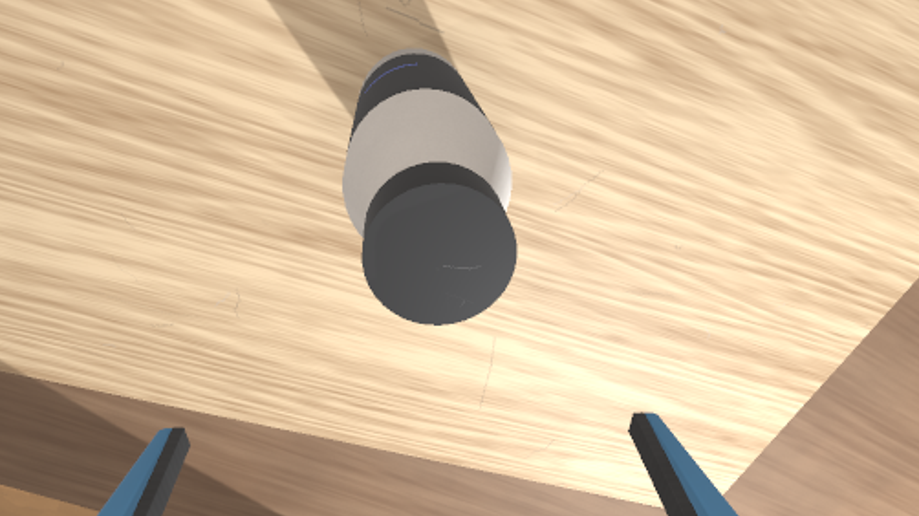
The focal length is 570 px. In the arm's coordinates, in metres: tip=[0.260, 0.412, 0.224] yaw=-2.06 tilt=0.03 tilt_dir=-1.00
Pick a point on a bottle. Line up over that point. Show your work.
Bottle: pixel (429, 209)
Where the gripper would land: (399, 182)
Offset right in the image ~ 0.004 m
Offset up in the image ~ 0.039 m (measured in the arm's xy plane; from this camera angle, the point appears below the landing spot)
Image right, in the arm's axes = (cos(yaw), sin(yaw)) = (cos(-2.06), sin(-2.06)) = (-0.470, -0.883)
Image up, in the arm's axes = (-sin(yaw), cos(yaw)) = (0.883, -0.470)
Move = offset right * image right + offset up * image up = 0.004 * (-0.470, -0.883) + 0.039 * (0.883, -0.470) = (0.033, -0.022) m
Goal = tip + move = (0.260, 0.412) + (0.033, -0.022) = (0.293, 0.390) m
Length of the move = sqrt(0.033**2 + (-0.022)**2) = 0.040 m
Lined up already (within 0.02 m)? 0.040 >= 0.02, so no
